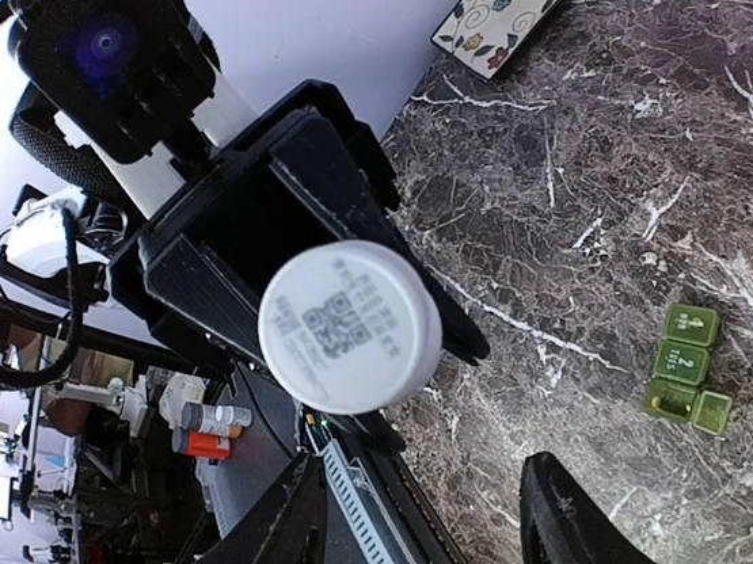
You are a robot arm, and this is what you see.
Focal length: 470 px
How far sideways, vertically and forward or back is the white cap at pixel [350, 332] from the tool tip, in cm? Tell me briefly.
Travel 1.0 centimeters left, 4.7 centimeters up and 1.0 centimeters back.
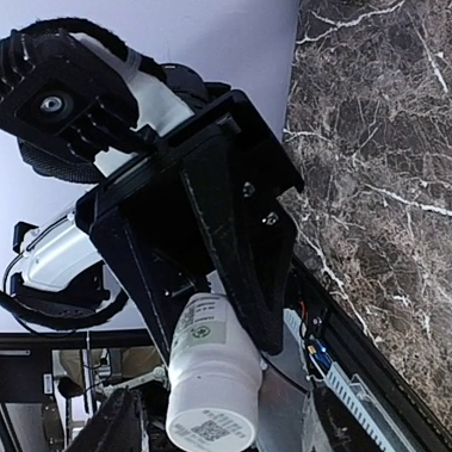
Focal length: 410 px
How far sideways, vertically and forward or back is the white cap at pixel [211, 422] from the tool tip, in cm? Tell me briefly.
Travel 0.3 centimeters left, 0.8 centimeters down and 0.1 centimeters forward.
